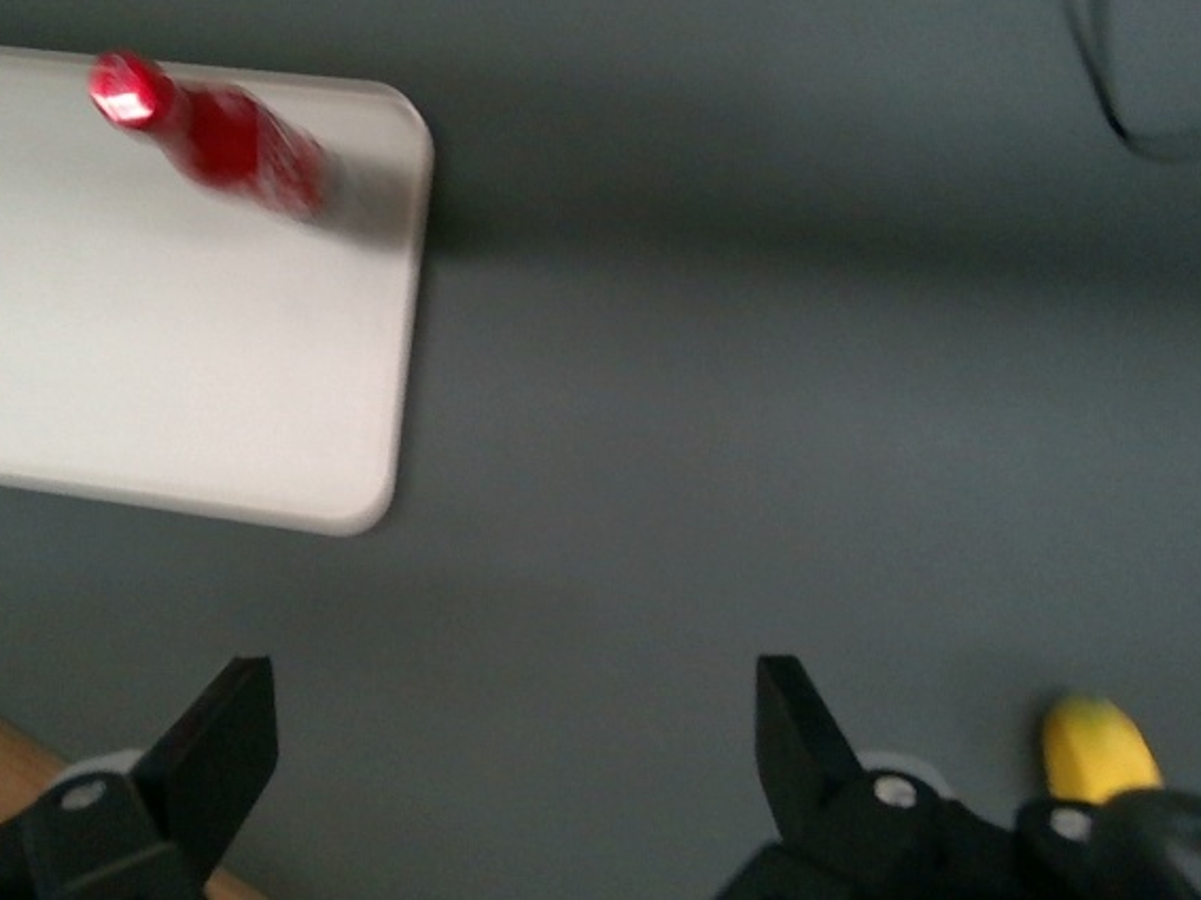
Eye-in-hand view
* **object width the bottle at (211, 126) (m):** 0.048
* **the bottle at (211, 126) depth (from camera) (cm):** 37.1
